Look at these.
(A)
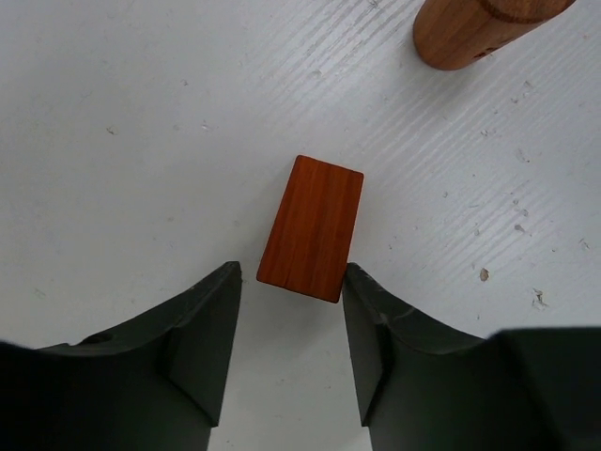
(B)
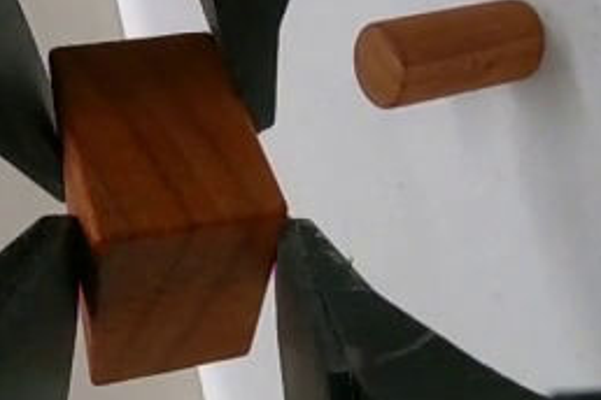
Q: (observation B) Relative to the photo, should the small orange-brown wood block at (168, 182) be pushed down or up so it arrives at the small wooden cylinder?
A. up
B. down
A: A
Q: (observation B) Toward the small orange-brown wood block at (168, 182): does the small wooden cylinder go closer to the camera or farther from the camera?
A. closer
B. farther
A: A
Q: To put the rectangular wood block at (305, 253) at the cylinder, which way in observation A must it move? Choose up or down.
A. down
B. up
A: B
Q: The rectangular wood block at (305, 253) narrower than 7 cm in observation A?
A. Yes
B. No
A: A
